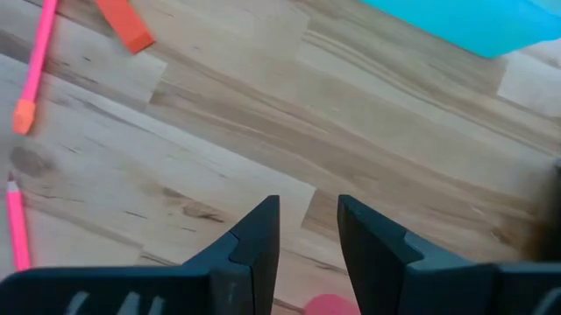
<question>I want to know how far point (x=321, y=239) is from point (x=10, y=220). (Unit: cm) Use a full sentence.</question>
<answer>The 3D distance between point (x=321, y=239) and point (x=10, y=220) comes to 22.6 centimetres.</answer>
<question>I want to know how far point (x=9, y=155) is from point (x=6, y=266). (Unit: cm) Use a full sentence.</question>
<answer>The 3D distance between point (x=9, y=155) and point (x=6, y=266) comes to 7.9 centimetres.</answer>
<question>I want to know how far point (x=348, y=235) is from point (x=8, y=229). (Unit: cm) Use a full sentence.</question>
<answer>The 3D distance between point (x=348, y=235) and point (x=8, y=229) comes to 24.6 centimetres.</answer>
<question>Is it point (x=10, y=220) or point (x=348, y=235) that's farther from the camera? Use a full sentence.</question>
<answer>Between point (x=10, y=220) and point (x=348, y=235), the greater distance from the camera belongs to point (x=10, y=220).</answer>
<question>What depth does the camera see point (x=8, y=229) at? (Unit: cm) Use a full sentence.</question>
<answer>From where the picture was taken, point (x=8, y=229) is about 20.1 centimetres away.</answer>
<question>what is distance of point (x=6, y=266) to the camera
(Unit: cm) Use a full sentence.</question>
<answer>The camera is separated from point (x=6, y=266) by 19.8 centimetres.</answer>
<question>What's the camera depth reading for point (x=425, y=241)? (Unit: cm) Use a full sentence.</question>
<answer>From where the picture was taken, point (x=425, y=241) is about 7.0 centimetres away.</answer>
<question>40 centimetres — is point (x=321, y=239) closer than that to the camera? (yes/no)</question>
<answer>yes</answer>
